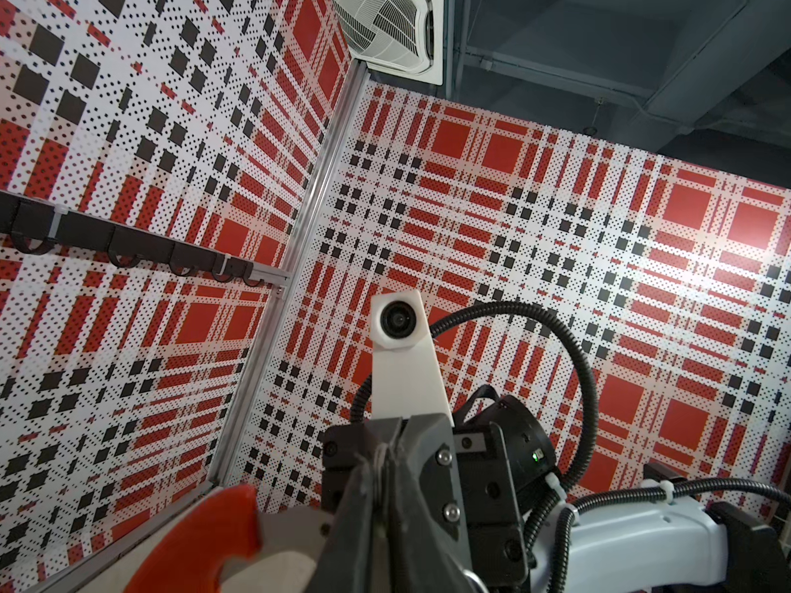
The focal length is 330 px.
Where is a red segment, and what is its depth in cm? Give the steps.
Pixel: (754, 221)
Edge pixels: (747, 243), (758, 207)
Size in the image = √((758 − 747)² + (243 − 207)²) = 38 px
Real size ≈ 6.7 cm
Depth = focal length × real size / size in the image = 330 × 6.7 / 38 = 58.2 cm
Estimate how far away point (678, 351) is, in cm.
63.5
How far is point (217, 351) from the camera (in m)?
0.66
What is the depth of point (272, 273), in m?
0.69
